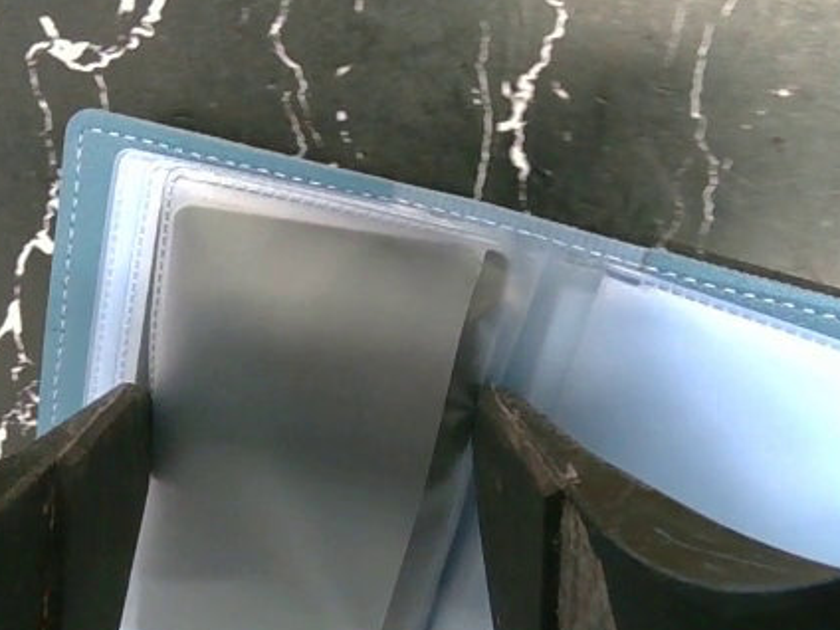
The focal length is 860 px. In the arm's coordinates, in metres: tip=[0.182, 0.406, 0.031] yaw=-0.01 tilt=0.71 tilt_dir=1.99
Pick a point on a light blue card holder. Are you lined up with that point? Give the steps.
Light blue card holder: pixel (811, 413)
Where the gripper would land if lowered straight down: (308, 405)
Gap right in the image ≈ 0.080 m
Gap up in the image ≈ 0.003 m
Image right, in the arm's axes = (cos(yaw), sin(yaw)) = (cos(-0.01), sin(-0.01)) = (1.000, -0.010)
Image up, in the arm's axes = (-sin(yaw), cos(yaw)) = (0.010, 1.000)
Move = gap right × image right + gap up × image up = 0.080 × (1.000, -0.010) + 0.003 × (0.010, 1.000) = (0.080, 0.002) m
New position = tip + move = (0.182, 0.406) + (0.080, 0.002) = (0.262, 0.408) m
Distance to move = √(0.080² + 0.002²) = 0.080 m
Lined up (within 0.02 m)? 0.080 ≥ 0.02, so no
